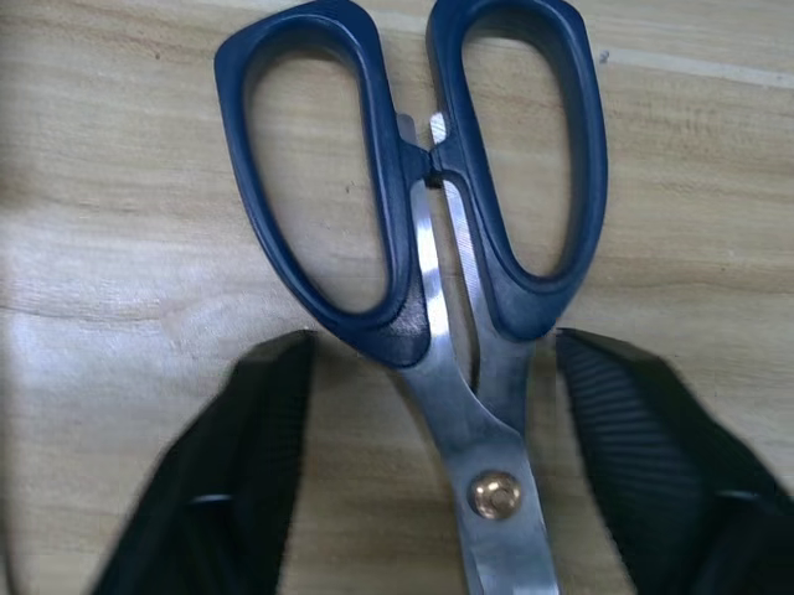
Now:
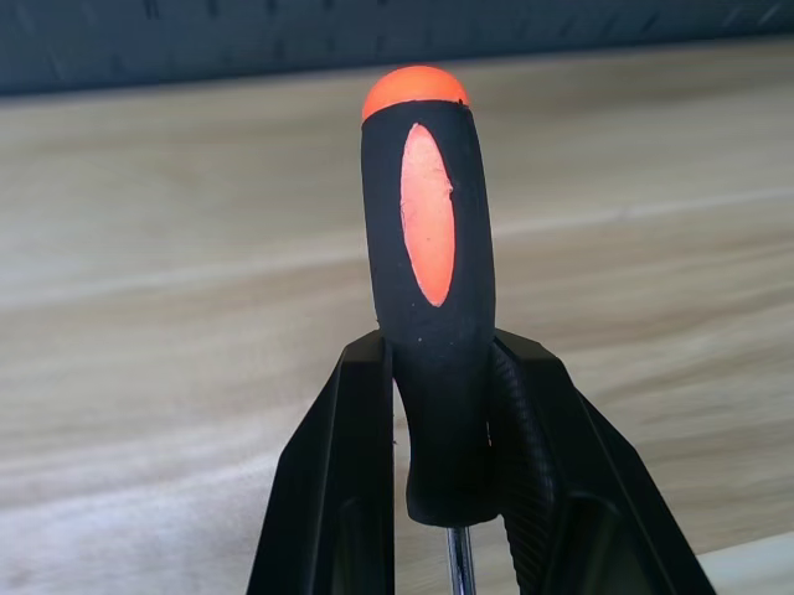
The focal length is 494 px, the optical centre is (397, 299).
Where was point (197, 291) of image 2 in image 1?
out of view
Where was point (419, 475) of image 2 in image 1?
on the gripper
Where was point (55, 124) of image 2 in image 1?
out of view
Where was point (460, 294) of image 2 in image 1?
moved
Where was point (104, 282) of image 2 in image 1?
out of view
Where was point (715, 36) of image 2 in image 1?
out of view
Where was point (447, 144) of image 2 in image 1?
moved
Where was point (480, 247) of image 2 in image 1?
moved
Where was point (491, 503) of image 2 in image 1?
on the gripper
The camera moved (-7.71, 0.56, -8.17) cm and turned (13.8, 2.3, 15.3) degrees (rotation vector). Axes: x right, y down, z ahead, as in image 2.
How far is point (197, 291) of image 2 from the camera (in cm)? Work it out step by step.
In image 1: out of view, so can't triangulate
Depth: about 19.5 cm
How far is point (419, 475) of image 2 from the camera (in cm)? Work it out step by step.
In image 1: it moves with the camera, so can't triangulate
Depth: about 8.8 cm
